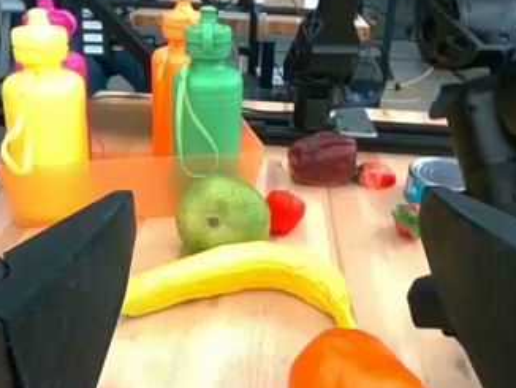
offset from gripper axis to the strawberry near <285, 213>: 3.0 cm right; 19.1 cm down.
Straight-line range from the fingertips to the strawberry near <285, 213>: 38.5 cm.
